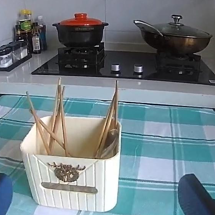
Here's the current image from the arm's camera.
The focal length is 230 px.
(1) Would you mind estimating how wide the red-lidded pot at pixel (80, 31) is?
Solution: 20.5 cm.
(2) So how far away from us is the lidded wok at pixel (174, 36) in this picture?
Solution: 81.3 cm.
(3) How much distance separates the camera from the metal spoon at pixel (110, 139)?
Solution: 41.5 cm.
